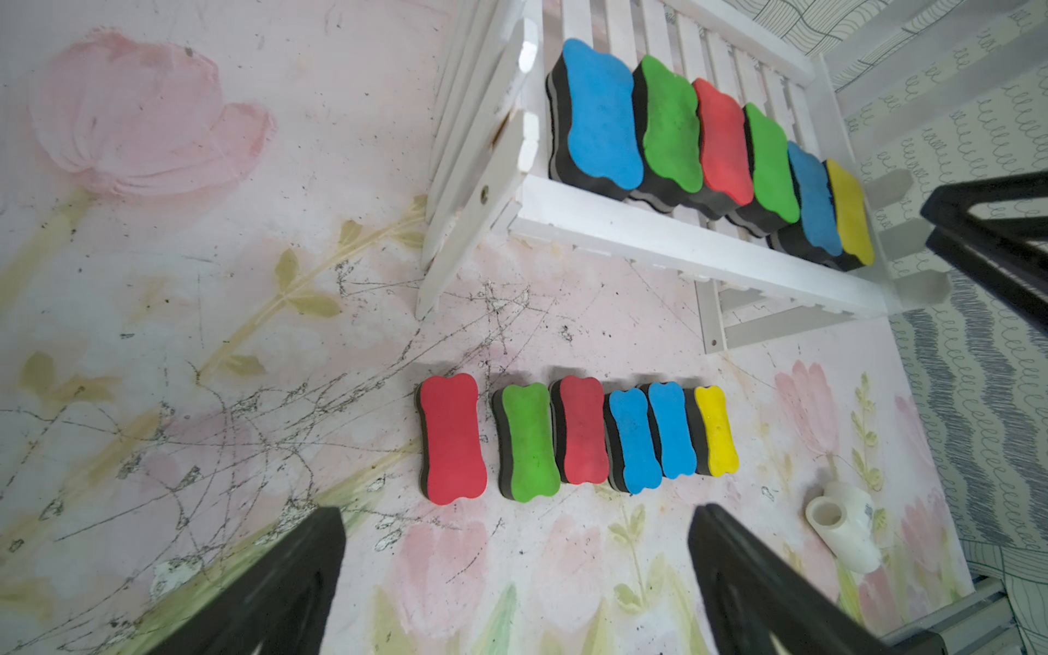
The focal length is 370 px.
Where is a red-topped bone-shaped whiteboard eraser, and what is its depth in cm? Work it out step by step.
Position in the image: (453, 462)
Endpoints: (423, 442), (479, 436)
Span in pixels = sqrt((479 - 423)^2 + (442 - 436)^2) = 56 px
Real span ≈ 3.5 cm
Distance = focal length * real span / span in pixels = 370 * 3.5 / 56 = 23.1 cm
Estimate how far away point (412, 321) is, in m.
0.257
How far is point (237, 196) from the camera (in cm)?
23.1
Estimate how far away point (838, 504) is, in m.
0.349
